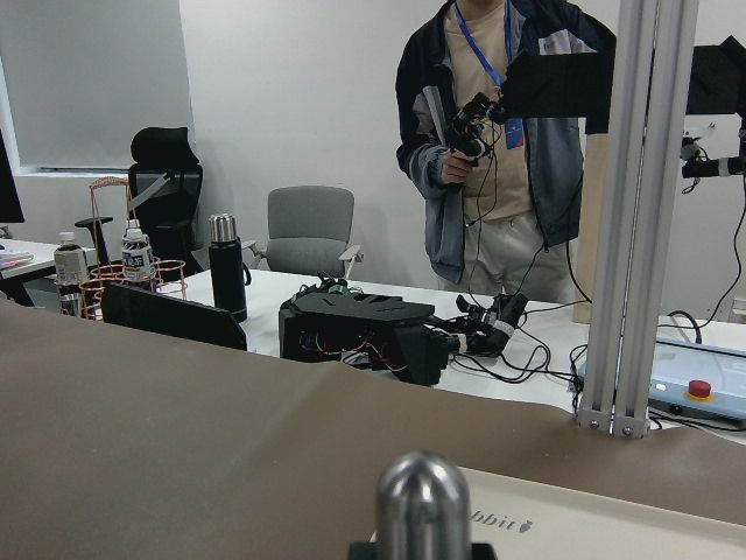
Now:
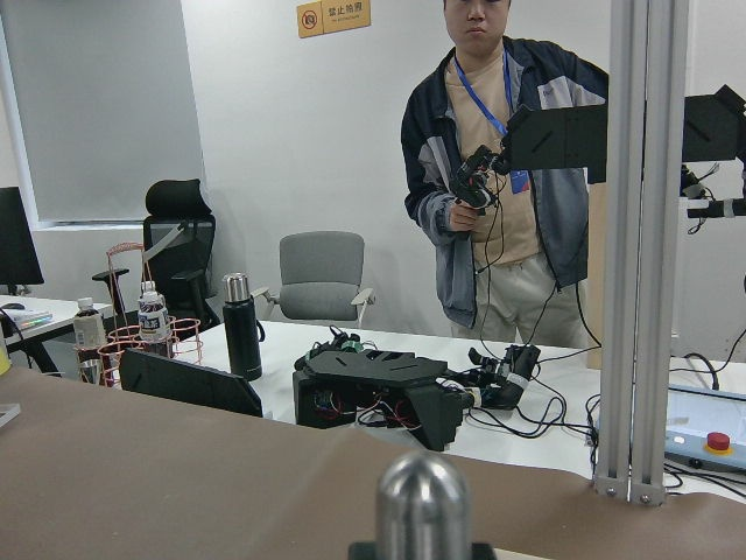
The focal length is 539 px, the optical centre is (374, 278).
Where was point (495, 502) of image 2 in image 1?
[479, 431]
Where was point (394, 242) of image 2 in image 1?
[384, 200]
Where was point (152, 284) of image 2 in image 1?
[136, 222]
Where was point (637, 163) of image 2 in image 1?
[643, 85]
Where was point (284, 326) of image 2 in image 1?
[271, 274]
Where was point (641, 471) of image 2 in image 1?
[625, 405]
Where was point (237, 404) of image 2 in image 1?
[221, 338]
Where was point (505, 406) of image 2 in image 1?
[489, 353]
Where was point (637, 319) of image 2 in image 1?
[632, 249]
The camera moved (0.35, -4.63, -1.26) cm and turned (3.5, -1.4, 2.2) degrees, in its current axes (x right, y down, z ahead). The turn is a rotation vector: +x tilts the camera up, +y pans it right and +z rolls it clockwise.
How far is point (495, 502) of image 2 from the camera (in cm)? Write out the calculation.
In image 1: (479, 431)
Lens distortion: small
Corrected for the turn = (479, 431) rotated by (-3.5, 1.4, -2.2) degrees = (502, 464)
Parallax in y = 464 - 502 = -38 px
Pixels from centre = 464 - 278 = 186 px
Depth = (focal length * move down - pixels from centre * move ahead) / parallax = (539 * (-4.63) - 186 * (-1.26)) / (-38) = (-2495.57 - (-234.36)) / (-38) = -2261.21 / (-38) = 59.5 cm
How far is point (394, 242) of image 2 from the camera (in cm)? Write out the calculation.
In image 1: (384, 200)
Lens distortion: small
Corrected for the turn = (384, 200) rotated by (-3.5, 1.4, -2.2) degrees = (395, 233)
Parallax in y = 233 - 242 = -9 px, too small to triangulate
Depth by eye: about 278.3 cm
